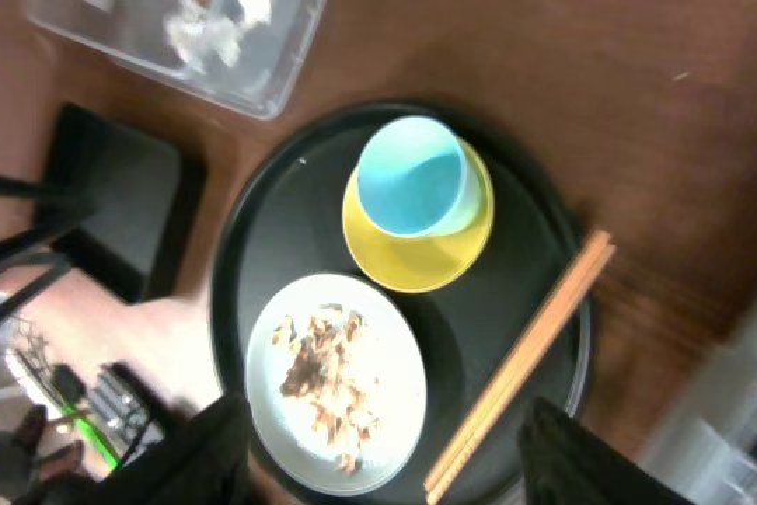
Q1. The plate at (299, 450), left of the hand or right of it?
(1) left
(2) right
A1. 1

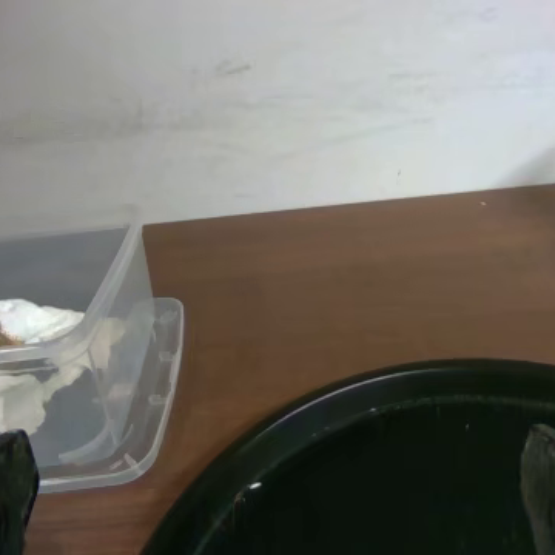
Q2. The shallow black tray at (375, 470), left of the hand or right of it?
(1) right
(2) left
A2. 1

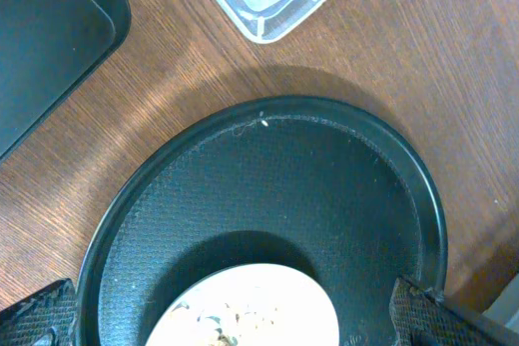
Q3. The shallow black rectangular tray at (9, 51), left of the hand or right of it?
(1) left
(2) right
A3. 1

